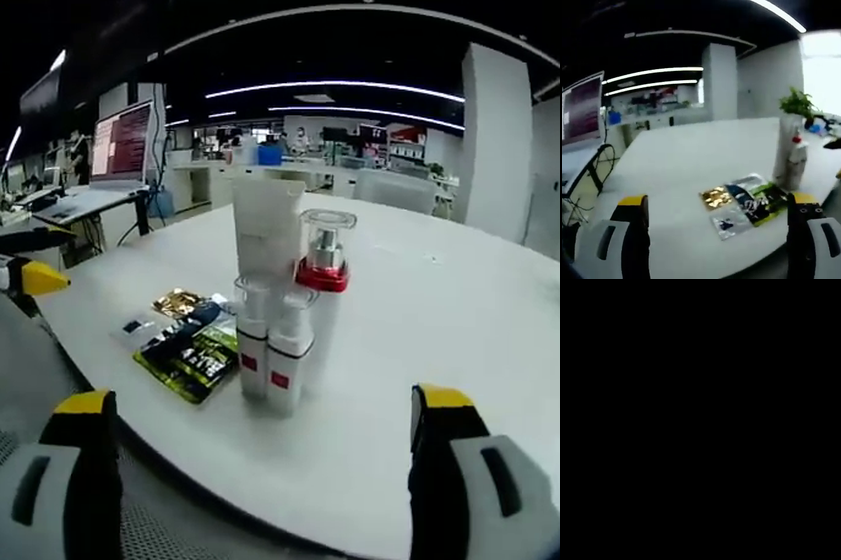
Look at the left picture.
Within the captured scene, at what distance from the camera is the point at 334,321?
0.185 meters

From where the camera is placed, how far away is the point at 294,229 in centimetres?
17.5

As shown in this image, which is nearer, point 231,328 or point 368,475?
point 368,475

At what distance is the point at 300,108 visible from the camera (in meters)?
4.701

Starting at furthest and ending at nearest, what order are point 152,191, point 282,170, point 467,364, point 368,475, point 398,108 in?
point 398,108, point 282,170, point 152,191, point 467,364, point 368,475

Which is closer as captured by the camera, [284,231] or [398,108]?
[284,231]

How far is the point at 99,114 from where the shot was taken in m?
3.027

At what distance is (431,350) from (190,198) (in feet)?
12.985

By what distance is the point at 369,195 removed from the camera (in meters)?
1.233

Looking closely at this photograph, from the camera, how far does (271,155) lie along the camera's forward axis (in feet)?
9.320

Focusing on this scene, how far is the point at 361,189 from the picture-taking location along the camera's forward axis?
1248 mm

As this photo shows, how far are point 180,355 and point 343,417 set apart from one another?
183 mm

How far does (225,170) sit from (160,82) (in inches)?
107.49

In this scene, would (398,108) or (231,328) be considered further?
(398,108)

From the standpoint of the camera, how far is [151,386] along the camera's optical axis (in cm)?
22.3

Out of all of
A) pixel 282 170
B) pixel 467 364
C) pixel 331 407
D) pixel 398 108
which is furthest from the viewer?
pixel 398 108

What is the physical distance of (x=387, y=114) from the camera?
14.115ft

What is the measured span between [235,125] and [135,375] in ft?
19.537

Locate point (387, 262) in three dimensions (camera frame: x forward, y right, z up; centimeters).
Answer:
(50.7, 22.6, 3.8)

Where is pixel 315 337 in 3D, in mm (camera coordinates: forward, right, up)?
(188, 27, -43)

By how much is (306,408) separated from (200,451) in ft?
0.332

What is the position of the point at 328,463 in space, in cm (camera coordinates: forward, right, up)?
(16.5, 4.1, -14.6)

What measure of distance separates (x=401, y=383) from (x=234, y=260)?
363 mm
